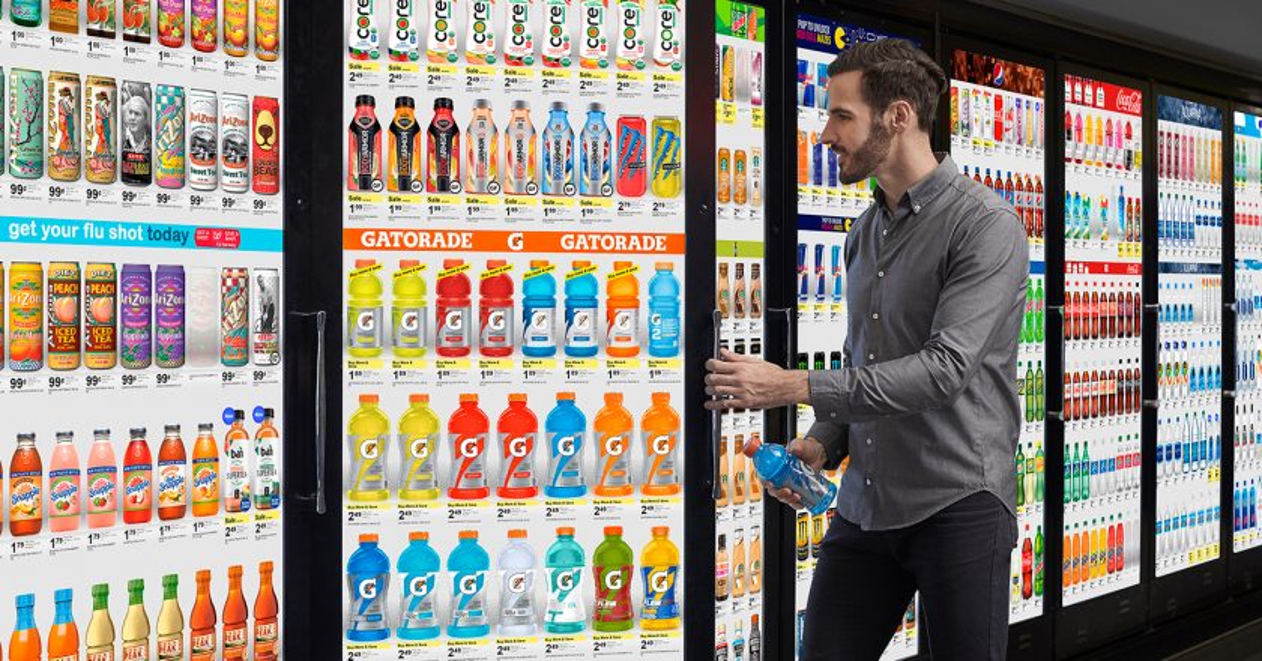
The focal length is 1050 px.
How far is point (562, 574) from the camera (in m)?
2.861
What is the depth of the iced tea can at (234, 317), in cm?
255.3
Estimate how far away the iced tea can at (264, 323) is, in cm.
256.2
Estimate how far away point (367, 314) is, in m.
2.670
